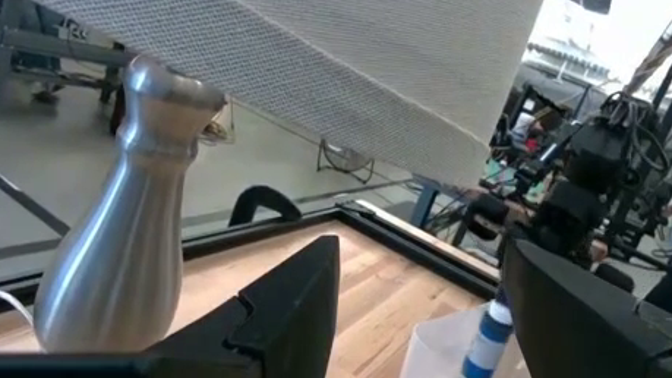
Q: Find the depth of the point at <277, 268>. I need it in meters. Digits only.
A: 0.09
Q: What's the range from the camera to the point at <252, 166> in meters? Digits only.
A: 3.81
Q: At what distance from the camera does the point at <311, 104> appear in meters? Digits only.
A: 0.10
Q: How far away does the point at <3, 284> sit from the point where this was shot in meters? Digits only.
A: 0.41
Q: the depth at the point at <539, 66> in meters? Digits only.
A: 4.33
